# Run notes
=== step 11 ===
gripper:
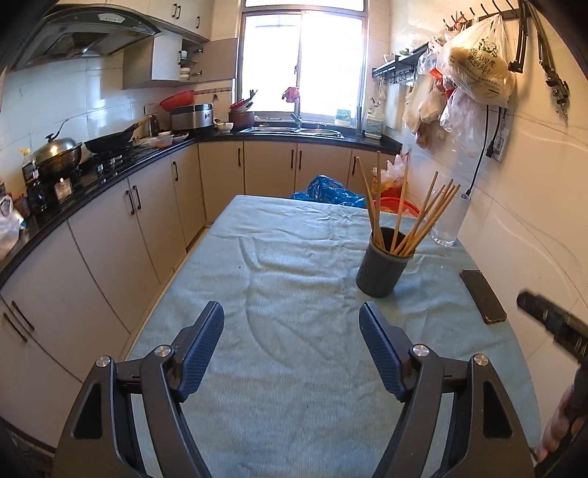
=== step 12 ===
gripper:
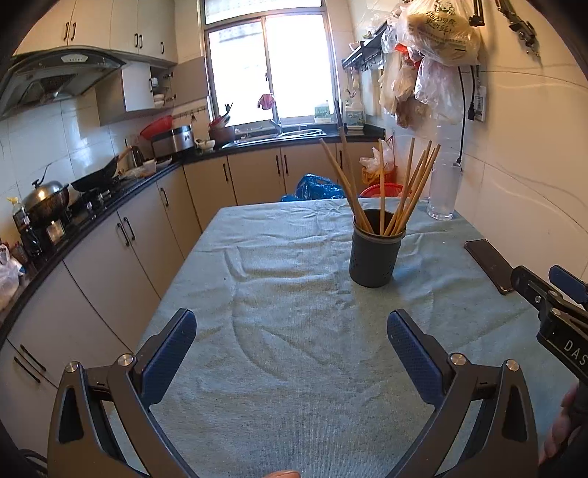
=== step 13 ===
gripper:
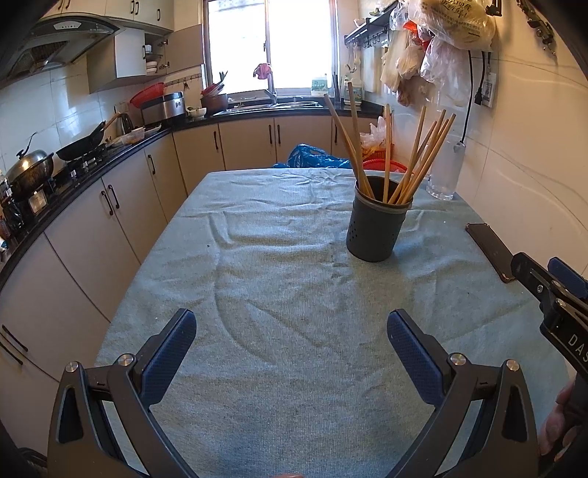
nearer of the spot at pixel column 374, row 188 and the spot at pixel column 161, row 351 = The spot at pixel column 161, row 351.
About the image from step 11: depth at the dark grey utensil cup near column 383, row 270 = 34 cm.
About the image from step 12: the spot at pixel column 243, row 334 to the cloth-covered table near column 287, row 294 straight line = 10 cm.
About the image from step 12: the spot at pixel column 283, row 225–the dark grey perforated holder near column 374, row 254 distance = 27 cm.
